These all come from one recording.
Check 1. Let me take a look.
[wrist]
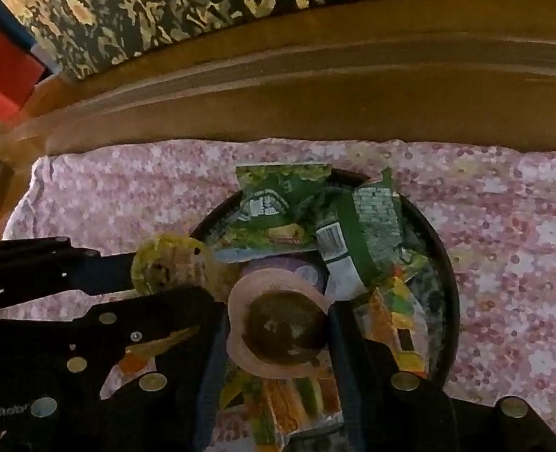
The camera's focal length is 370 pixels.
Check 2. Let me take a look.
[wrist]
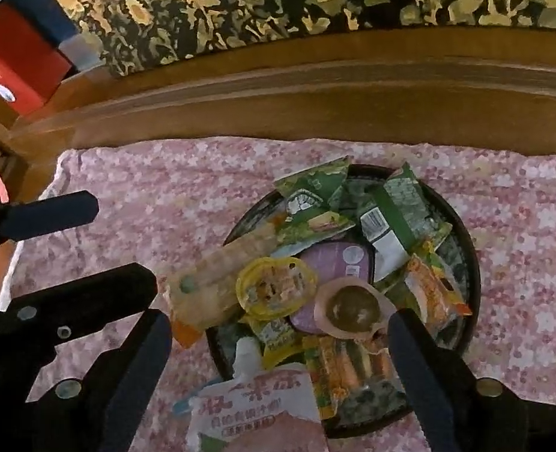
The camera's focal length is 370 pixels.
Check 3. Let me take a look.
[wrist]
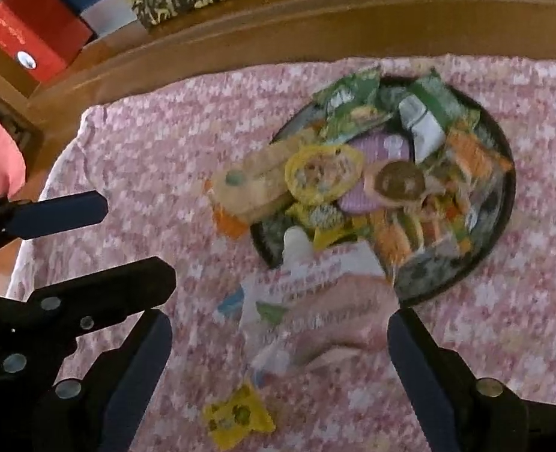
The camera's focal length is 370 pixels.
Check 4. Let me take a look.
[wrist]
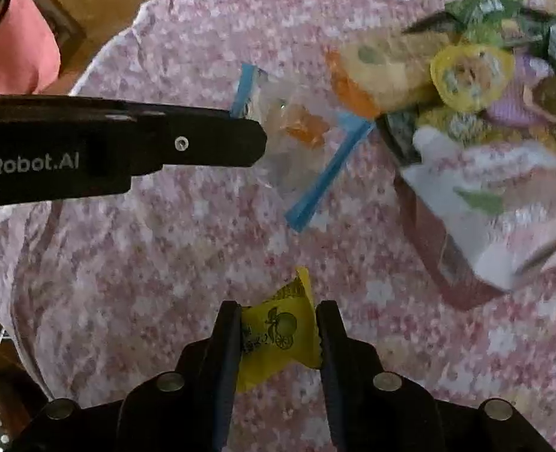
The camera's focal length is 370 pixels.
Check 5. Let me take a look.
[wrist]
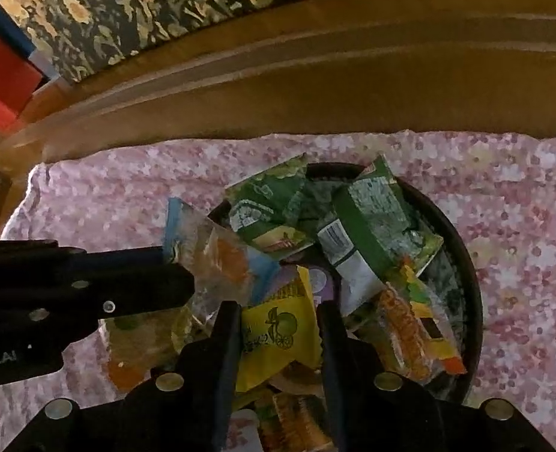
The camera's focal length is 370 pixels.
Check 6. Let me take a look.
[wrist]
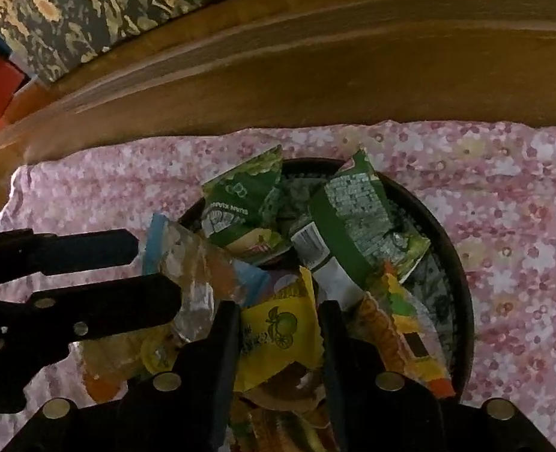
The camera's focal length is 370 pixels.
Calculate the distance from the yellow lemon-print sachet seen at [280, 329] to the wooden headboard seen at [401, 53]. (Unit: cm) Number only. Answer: 11.1
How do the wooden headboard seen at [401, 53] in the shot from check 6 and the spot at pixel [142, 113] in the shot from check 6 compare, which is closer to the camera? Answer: wooden headboard seen at [401, 53] in the shot from check 6
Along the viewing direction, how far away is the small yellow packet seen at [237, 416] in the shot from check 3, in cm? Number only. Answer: 18.8
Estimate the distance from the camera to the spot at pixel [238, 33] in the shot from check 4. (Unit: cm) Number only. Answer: 30.9
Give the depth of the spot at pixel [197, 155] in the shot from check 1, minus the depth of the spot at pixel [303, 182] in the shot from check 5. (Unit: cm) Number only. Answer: 7.4
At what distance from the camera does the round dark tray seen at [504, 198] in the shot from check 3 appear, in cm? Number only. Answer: 17.9
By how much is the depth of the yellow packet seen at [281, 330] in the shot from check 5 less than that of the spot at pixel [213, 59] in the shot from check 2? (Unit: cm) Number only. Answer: 17.6
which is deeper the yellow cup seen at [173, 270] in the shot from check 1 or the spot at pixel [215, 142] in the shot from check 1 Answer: spot at pixel [215, 142] in the shot from check 1
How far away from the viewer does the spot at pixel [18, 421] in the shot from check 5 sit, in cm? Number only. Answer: 24.7
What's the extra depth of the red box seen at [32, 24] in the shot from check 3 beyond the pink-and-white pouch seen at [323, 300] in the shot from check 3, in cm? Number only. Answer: 26.9
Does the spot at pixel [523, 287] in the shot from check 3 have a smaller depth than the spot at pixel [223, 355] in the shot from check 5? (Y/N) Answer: N
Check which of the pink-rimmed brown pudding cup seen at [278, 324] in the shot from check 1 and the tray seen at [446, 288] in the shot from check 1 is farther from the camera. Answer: tray
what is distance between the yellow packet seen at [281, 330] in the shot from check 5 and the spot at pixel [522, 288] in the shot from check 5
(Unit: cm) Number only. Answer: 10.8
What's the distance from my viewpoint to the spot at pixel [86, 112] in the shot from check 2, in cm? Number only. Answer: 37.9
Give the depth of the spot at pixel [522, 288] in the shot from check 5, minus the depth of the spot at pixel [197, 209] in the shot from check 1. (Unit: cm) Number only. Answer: -12.6
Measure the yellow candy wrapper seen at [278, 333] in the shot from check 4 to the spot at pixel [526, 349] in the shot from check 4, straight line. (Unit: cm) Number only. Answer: 10.8
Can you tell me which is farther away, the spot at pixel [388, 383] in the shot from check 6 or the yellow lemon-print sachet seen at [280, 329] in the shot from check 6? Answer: yellow lemon-print sachet seen at [280, 329] in the shot from check 6
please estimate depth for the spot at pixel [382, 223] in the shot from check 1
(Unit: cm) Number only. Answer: 16.3
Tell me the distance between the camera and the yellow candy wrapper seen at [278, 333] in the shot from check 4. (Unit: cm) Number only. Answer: 11.0
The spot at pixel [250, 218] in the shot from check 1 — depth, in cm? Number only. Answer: 18.7
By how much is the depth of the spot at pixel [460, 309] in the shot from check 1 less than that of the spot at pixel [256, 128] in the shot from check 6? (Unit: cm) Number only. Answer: 4.7
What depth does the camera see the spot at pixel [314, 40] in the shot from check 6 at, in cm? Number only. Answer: 13.8
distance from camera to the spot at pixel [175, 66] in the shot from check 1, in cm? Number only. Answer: 23.1
